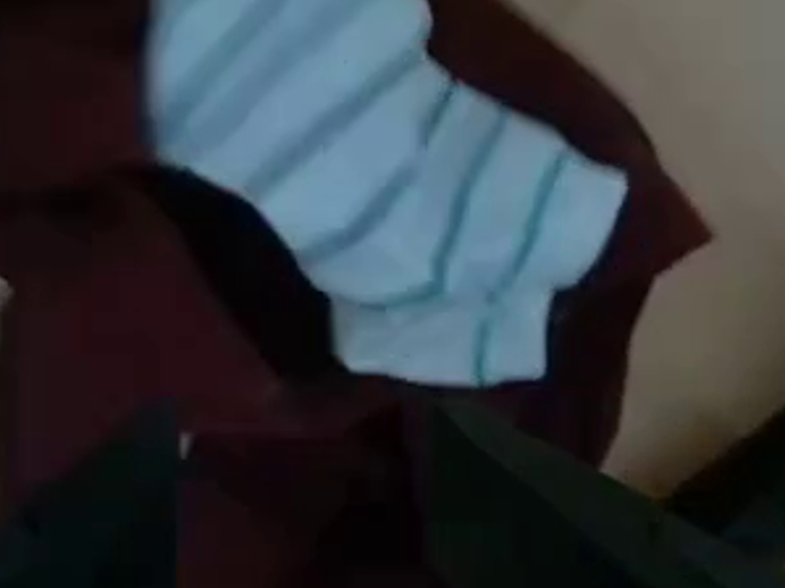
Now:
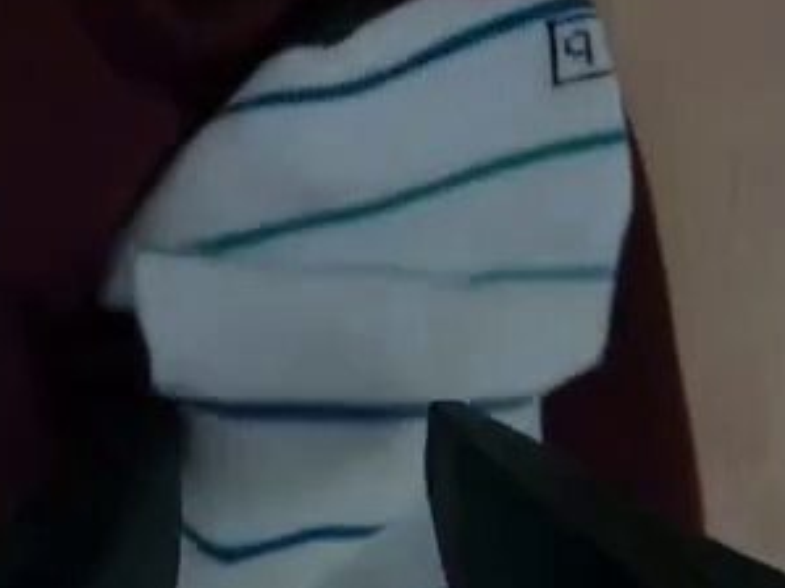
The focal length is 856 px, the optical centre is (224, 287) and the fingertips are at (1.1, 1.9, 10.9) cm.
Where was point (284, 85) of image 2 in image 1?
[172, 6]
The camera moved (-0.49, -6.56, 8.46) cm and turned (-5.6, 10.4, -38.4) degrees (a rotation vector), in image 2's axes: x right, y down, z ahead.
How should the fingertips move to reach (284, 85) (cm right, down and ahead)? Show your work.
Match in image 1: (172, 6)
Lens distortion: small
Without the rotation = (172, 6) rotated by (5.6, -10.4, 38.4) degrees = (245, -108)
Shift in y = -108 - 85 = -193 px
Pixels from centre = -108 - 287 = -395 px
Depth = (focal length * move down - pixels from centre * move ahead) / shift = (856 * (-6.56) - (-395) * 8.46) / (-193) = (-5615.36 - (-3341.7)) / (-193) = -2273.66 / (-193) = 11.8 cm
Right of the camera = (x - centre x) * depth / focal length = (284 - 224) * 11.8 / 856 = 0.8 cm
Down from the camera = (y - centre y) * depth / focal length = (85 - 287) * 11.8 / 856 = -2.8 cm
Offset = (right, down, depth) - fingertips = (0.8, -2.8, 11.8) - (1.1, 1.9, 10.9) = (-0.3, -4.7, 0.9) cm
Between the fingers? no
